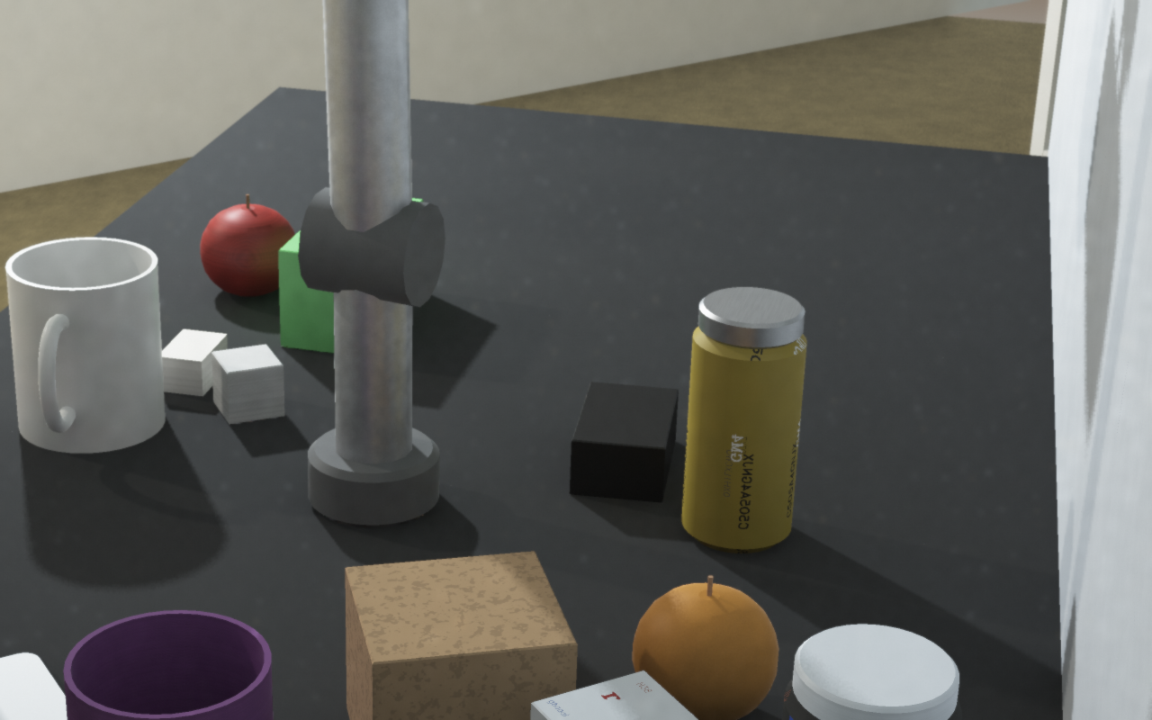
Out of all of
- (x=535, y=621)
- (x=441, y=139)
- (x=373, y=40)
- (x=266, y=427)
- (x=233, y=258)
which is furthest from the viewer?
(x=441, y=139)

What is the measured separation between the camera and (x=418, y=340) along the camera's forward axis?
1448mm

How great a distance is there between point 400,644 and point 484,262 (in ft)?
2.292

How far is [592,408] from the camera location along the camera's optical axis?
126.7 cm

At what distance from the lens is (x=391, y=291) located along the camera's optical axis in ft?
3.732

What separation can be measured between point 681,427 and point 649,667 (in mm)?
356

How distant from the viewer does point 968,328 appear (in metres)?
1.503

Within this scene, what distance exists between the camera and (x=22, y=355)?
4.124 ft

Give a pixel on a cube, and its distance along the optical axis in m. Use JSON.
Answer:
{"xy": [247, 384], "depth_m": 1.306}

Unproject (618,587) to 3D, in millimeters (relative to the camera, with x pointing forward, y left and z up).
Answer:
(1140, -23, -125)

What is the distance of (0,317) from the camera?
146.2cm

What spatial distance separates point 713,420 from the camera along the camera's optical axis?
3.765ft

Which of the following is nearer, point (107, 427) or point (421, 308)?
point (107, 427)

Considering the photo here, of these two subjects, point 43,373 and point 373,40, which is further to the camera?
point 43,373

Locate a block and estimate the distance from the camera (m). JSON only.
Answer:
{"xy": [191, 362], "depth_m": 1.343}

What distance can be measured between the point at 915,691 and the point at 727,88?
390.7 cm

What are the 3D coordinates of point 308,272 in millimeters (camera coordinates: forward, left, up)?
(1150, 148, 49)

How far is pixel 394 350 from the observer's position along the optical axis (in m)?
1.167

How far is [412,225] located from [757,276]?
0.511 m
